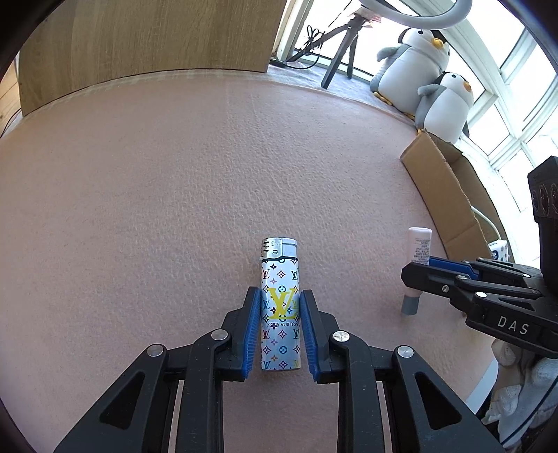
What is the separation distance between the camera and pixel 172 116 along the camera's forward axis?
0.19 metres

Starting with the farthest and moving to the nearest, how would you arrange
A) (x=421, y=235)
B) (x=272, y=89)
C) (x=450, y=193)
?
(x=272, y=89) → (x=450, y=193) → (x=421, y=235)

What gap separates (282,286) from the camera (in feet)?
0.37

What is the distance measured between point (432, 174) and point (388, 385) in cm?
27.1

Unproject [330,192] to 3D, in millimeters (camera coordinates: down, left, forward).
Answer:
(-43, -48, 197)

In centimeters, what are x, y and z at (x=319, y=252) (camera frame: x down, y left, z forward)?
(1.1, -3.1, 16.5)

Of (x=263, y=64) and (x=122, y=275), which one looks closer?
(x=122, y=275)

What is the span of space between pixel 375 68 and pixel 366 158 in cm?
46.1

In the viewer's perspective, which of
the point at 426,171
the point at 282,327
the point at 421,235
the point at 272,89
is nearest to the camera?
the point at 282,327

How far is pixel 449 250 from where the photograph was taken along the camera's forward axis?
0.692 feet

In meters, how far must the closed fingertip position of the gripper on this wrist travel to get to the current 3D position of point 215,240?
0.06

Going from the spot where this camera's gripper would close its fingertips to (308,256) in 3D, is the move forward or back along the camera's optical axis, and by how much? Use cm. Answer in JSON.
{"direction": "forward", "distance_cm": 3.0}

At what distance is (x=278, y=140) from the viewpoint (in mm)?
212

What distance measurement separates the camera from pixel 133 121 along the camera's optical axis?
0.17 m

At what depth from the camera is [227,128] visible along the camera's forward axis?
7.91 inches

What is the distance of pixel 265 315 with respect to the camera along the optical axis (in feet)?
0.36

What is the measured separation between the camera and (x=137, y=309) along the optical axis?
0.358ft

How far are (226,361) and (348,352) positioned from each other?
4.4cm

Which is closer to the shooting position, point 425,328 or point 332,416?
point 332,416

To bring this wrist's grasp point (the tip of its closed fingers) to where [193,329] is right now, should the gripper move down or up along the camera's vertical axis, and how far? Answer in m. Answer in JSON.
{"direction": "down", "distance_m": 0.021}

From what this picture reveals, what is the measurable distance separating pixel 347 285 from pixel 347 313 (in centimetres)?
2.2

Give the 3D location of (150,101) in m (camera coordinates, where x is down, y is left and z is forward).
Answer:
(-0.175, 0.166, 0.196)

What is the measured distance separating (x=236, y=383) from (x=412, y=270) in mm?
142

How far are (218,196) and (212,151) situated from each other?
5.3 cm

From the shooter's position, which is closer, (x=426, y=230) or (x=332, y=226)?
(x=426, y=230)

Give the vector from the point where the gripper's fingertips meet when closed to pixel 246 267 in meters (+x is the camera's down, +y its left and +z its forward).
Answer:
(-0.015, 0.022, 0.013)

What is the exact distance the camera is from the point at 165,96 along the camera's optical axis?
20.6cm
